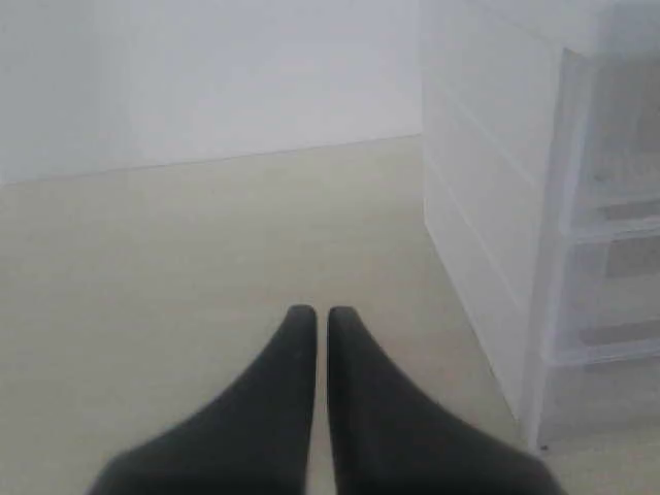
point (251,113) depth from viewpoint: 67.5 cm
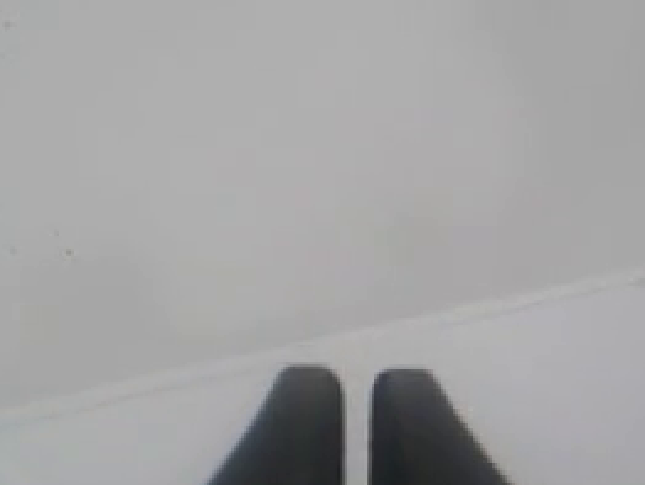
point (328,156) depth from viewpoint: 69.4 cm
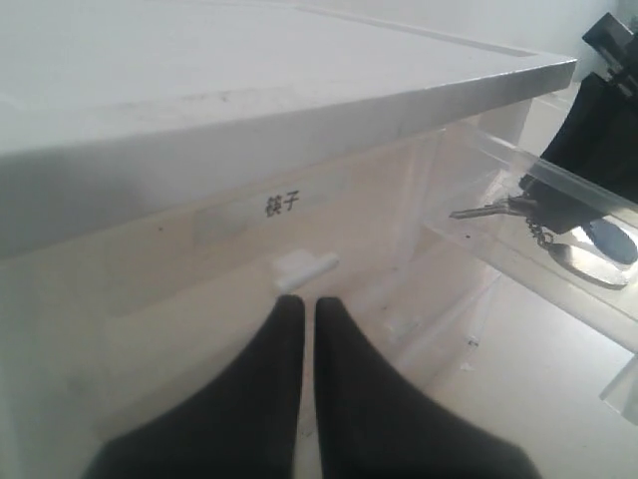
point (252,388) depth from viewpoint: 7.4 cm
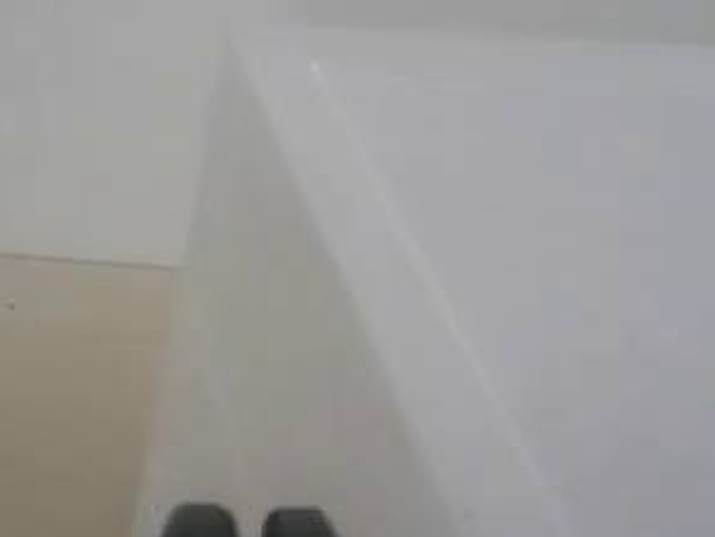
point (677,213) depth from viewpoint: 32.5 cm
